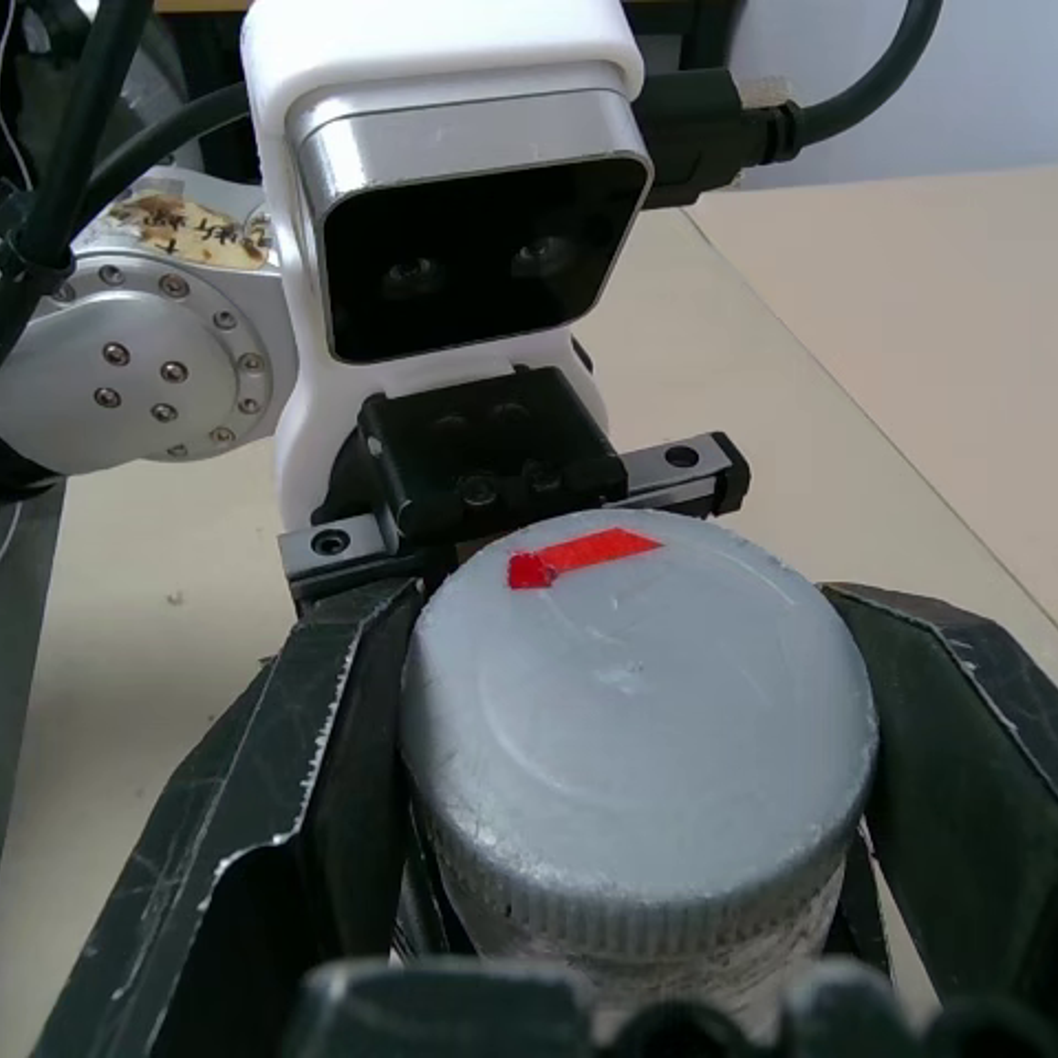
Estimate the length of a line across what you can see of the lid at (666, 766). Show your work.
Real size ≈ 4.4 cm
Opposite edges: (405, 692), (856, 821)
Size in the image = √((856 − 405)² + (821 − 692)²) = 469 px
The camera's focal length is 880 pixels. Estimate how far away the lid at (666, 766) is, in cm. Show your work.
Depth = focal length × real size ÷ size in the image = 880 × 4.4 ÷ 469 = 8.3 cm
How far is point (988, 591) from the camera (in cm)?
37.2
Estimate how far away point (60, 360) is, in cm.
19.3
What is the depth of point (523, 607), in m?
0.093
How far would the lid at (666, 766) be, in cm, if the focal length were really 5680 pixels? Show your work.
Depth = focal length × real size ÷ size in the image = 5680 × 4.4 ÷ 469 = 53.3 cm
